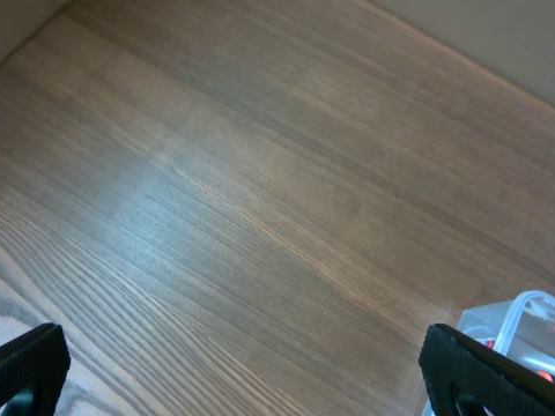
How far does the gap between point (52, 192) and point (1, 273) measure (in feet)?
0.33

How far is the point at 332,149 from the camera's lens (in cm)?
46.8

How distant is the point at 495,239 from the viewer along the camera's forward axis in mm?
460

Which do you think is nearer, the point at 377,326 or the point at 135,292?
the point at 135,292

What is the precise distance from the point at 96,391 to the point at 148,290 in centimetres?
10.6

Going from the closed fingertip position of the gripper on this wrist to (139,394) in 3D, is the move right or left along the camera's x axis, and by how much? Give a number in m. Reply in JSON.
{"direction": "left", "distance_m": 0.127}

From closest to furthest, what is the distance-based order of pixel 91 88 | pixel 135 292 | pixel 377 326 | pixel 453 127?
pixel 135 292
pixel 377 326
pixel 91 88
pixel 453 127

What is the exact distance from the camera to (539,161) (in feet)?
1.65

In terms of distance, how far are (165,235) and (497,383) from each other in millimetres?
373

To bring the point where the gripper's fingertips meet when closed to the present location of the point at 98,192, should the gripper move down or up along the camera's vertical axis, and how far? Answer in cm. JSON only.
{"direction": "up", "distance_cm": 5.2}

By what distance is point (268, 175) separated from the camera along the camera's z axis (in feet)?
1.46

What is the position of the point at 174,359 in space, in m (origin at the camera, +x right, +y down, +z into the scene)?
(-0.104, 0.153, 0.369)

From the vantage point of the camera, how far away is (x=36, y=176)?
0.41 meters

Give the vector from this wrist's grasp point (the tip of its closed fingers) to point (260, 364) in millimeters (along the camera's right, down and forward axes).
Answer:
(-9, 125, 285)

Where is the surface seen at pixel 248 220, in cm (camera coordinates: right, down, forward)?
(-3.4, 1.4, 42.5)

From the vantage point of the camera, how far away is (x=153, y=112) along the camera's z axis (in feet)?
1.48

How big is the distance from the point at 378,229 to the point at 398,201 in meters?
0.04

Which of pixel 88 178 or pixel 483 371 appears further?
pixel 88 178

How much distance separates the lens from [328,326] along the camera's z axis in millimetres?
402

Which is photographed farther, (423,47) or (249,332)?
(423,47)

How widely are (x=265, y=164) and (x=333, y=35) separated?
0.727 feet

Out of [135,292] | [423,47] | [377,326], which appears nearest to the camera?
[135,292]

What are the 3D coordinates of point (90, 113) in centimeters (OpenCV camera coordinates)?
(-22.7, -11.5, 43.9)

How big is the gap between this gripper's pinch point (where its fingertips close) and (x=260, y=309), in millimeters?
311

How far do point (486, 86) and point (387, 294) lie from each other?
326mm

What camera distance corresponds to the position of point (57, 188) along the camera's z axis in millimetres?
405

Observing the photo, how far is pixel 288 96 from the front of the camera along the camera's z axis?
1.588 feet
